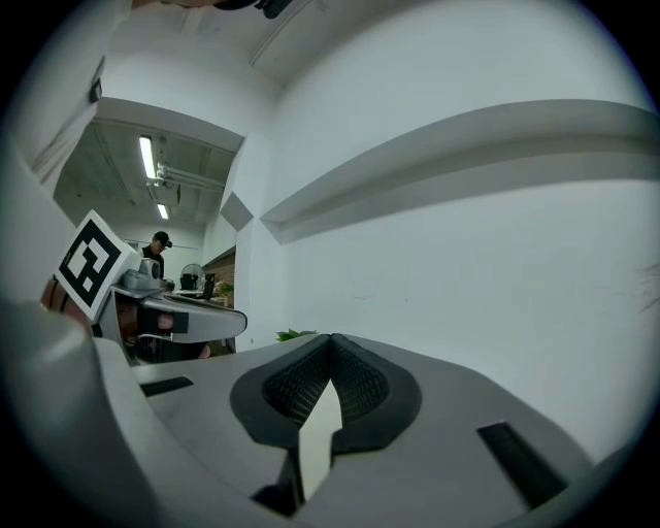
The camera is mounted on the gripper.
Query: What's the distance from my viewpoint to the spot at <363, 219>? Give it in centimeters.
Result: Approximately 59.0cm.
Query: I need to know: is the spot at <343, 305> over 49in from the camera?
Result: No.
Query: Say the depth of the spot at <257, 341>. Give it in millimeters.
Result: Approximately 817mm.
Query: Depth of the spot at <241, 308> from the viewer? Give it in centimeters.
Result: Approximately 91.9cm.
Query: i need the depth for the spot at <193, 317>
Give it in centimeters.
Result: Approximately 9.6cm.
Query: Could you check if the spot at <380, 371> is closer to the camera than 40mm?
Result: No.
